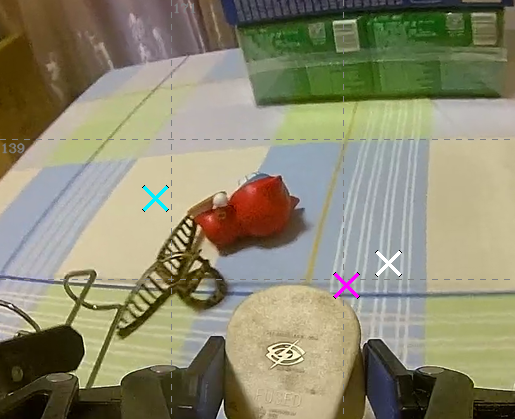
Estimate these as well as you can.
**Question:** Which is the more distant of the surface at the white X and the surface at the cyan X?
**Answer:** the surface at the cyan X

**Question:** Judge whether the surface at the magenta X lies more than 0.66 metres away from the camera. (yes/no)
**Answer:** no

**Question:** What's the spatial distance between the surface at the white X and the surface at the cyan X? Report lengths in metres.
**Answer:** 0.224 metres

